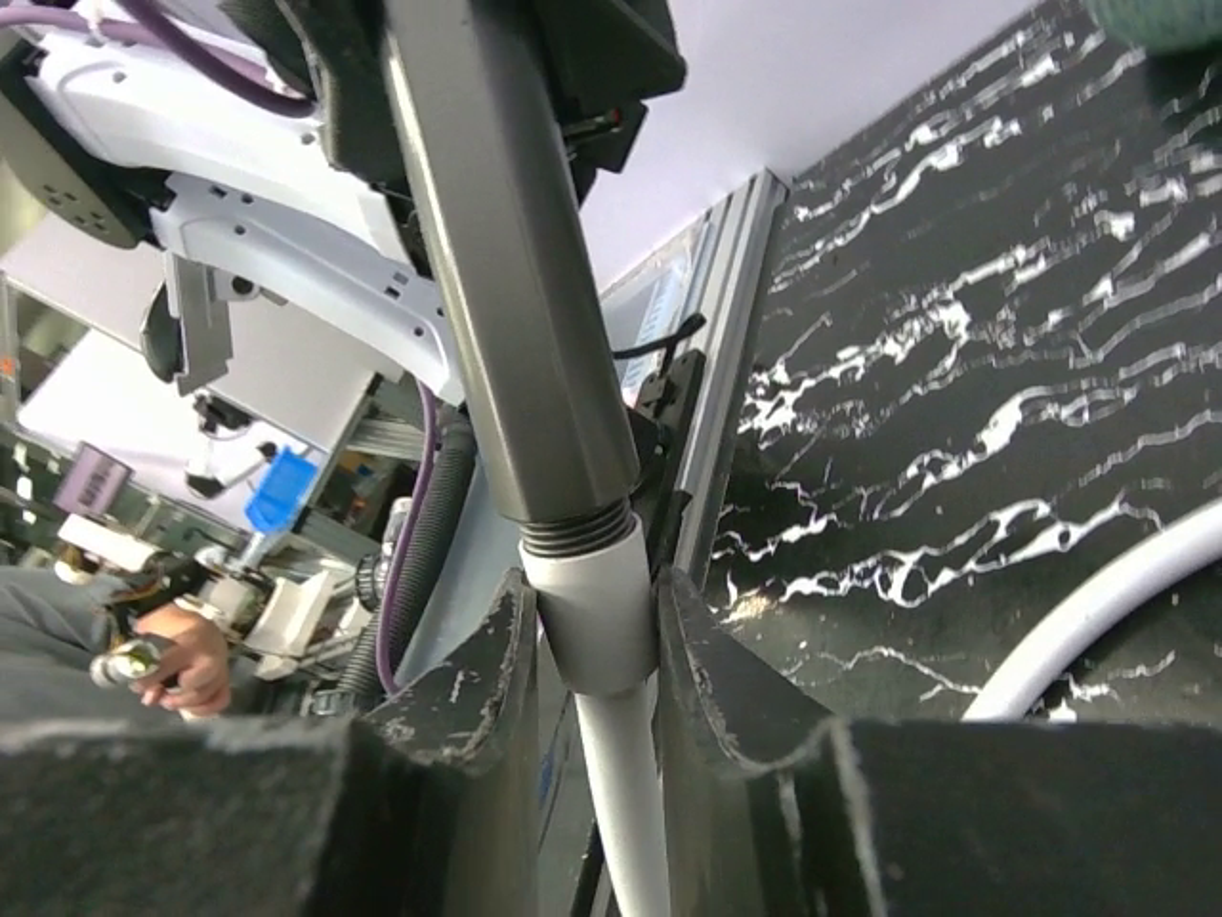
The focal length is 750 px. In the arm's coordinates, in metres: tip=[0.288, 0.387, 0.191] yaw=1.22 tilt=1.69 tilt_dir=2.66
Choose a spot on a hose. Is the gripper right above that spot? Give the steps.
Hose: at (1186, 545)
Where the gripper would land: (1044, 835)
Offset right in the image ≈ 0.081 m
Offset up in the image ≈ 0.056 m
Image right, in the arm's axes = (cos(yaw), sin(yaw)) = (cos(1.22), sin(1.22)) = (0.344, 0.939)
Image up, in the arm's axes = (-sin(yaw), cos(yaw)) = (-0.939, 0.344)
Move = offset right × image right + offset up × image up = 0.081 × (0.344, 0.939) + 0.056 × (-0.939, 0.344) = (-0.025, 0.095) m
Target = tip + move = (0.288, 0.387) + (-0.025, 0.095) = (0.263, 0.482) m
Distance to move = √((-0.025)² + 0.095²) = 0.098 m
Lined up (within 0.02 m)? 0.098 ≥ 0.02, so no
